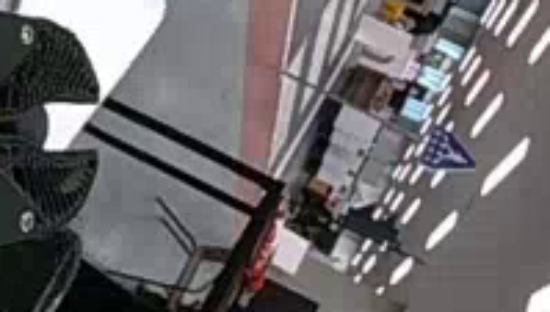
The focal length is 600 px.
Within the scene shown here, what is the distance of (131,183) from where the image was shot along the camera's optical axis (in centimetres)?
348.6

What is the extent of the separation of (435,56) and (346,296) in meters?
4.625

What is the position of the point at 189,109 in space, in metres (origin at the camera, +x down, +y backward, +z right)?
(-0.318, -4.016, -0.570)

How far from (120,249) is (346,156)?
731.2 centimetres

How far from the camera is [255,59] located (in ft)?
15.960

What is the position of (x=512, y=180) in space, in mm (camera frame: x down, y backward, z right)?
(271, -6568, 2622)

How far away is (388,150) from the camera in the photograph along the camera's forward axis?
35.396 ft

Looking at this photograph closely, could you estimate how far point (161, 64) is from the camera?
3226 millimetres

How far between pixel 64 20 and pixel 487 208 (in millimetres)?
6838

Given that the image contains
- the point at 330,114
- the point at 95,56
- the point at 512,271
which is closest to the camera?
the point at 95,56

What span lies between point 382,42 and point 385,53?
0.205 m

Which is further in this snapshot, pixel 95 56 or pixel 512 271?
pixel 512 271

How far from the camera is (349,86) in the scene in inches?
399.45

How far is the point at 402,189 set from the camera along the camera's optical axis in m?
11.014

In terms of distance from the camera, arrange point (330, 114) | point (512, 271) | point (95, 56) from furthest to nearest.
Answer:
point (330, 114) > point (512, 271) > point (95, 56)

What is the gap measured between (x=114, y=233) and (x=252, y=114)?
2.420 m

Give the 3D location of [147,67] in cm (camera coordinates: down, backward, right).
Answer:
(-45.5, -306.3, -64.8)

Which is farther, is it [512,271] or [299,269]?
[299,269]

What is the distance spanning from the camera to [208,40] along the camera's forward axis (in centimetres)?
369.5

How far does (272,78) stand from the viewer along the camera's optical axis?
5.728 m

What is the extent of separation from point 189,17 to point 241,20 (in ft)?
3.000

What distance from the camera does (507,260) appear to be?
5.542m
